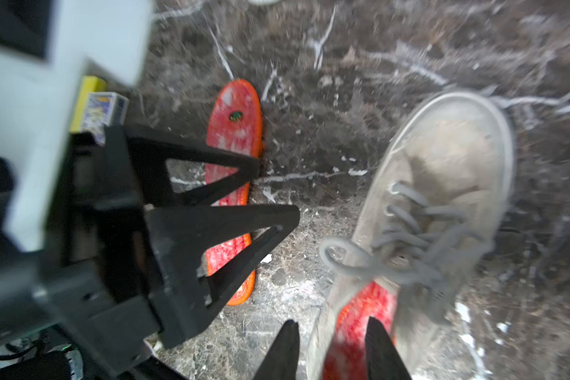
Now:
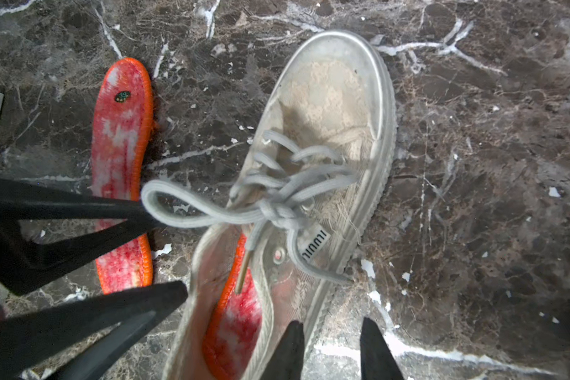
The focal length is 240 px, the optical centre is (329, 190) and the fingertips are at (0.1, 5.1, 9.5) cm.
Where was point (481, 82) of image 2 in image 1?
out of view
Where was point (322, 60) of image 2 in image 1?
[452, 120]
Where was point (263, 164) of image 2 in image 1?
[399, 217]
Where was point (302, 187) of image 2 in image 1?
[445, 251]
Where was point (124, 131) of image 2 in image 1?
[238, 150]
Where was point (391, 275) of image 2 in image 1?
[486, 322]
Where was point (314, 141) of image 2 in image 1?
[434, 192]
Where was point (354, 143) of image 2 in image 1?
[479, 204]
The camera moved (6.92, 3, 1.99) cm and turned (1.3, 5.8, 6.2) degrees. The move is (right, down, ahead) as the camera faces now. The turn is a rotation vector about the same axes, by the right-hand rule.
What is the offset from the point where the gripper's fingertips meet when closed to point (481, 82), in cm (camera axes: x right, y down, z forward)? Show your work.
Same point in image 1: out of view, so can't triangulate
Depth by eye ≈ 18.7 cm
Right of the camera ≈ 11.9 cm
Down from the camera ≈ -7.9 cm
Offset = (right, down, depth) - fingertips = (11.9, -7.9, 18.7) - (0.1, 5.1, 9.5) = (11.8, -13.0, 9.2) cm
Is that point where the fingertips would close? no
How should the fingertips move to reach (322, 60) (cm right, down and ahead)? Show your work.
Same point in image 1: (452, 120)
Lens distortion: small
With the camera's turn undone = (452, 120) rotated by (-1.3, -5.8, -6.2) degrees = (415, 118)
Parallax in x = 415 - 322 = 93 px
Pixels from centre = 415 - 329 = 86 px
Depth = (focal length · move right - pixels from centre · move ahead) / parallax = (240 · 6.92 - 86 · 1.99) / 93 = (1660.8 - 171.14) / 93 = 1489.66 / 93 = 16.0 cm
Right of the camera ≈ -0.4 cm
Down from the camera ≈ -8.1 cm
Offset = (right, down, depth) - fingertips = (-0.4, -8.1, 16.0) - (0.1, 5.1, 9.5) = (-0.5, -13.2, 6.5) cm
Is that point where the fingertips would close? no
